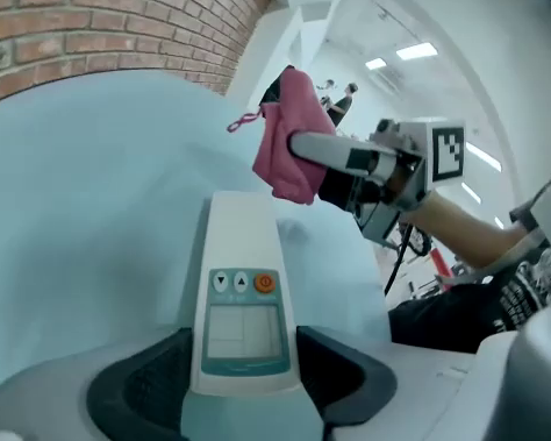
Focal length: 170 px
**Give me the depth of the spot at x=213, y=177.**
7.7 inches.

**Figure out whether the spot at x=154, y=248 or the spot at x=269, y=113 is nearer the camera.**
The spot at x=154, y=248.

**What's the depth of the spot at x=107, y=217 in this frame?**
3.8 inches.

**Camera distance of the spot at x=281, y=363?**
2.7 inches.

